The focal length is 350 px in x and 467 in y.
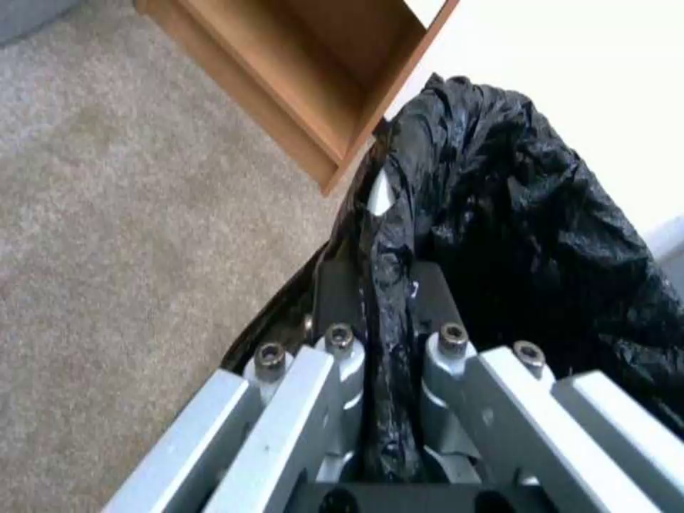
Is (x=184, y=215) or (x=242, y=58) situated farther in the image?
(x=242, y=58)

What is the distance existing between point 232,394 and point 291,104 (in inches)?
22.47

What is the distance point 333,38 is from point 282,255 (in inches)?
18.86

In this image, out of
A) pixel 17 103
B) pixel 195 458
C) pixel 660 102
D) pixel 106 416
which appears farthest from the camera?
pixel 660 102

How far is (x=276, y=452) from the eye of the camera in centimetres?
6.1

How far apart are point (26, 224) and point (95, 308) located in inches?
3.41

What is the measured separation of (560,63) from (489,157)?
0.799 m

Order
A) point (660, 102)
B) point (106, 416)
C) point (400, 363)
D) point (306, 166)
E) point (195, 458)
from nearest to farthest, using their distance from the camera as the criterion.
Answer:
point (195, 458)
point (400, 363)
point (106, 416)
point (306, 166)
point (660, 102)

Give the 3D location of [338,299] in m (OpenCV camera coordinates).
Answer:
(-0.001, 0.010, 0.101)

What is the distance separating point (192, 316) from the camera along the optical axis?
0.389 meters

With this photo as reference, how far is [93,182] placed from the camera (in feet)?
1.270

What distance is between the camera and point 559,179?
0.179m

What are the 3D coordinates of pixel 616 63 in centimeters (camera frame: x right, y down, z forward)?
(61.0, -32.1, 77.5)

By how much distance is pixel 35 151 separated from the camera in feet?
1.189

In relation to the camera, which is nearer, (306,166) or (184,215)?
(184,215)

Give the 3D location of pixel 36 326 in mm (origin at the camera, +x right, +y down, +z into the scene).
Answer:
(-264, 46, 296)

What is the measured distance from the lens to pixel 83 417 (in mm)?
288

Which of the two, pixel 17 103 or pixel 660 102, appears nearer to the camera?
pixel 17 103

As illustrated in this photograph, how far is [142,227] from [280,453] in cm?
40.6

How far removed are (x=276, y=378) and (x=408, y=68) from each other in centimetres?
51.7

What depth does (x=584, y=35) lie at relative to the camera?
76.3 cm

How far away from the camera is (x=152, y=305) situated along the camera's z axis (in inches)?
14.45

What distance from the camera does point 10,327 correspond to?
0.285m
